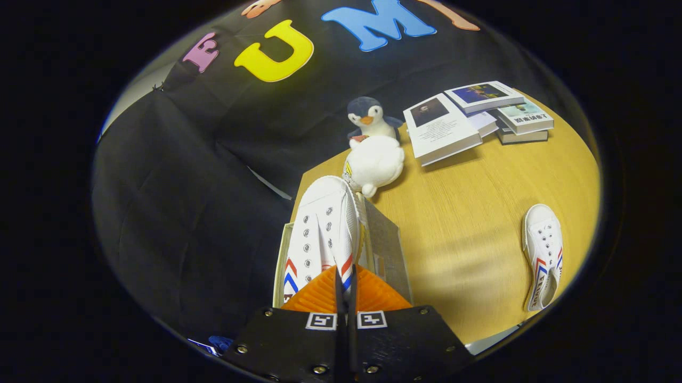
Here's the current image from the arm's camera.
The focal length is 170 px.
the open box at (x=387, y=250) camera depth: 25.4 centimeters.
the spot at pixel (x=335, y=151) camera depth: 84.7 centimeters.
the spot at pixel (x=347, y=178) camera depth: 49.8 centimeters.
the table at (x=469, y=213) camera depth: 28.7 centimeters.
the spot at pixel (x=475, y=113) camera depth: 31.8 centimeters.
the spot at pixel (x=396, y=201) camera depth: 42.6 centimeters.
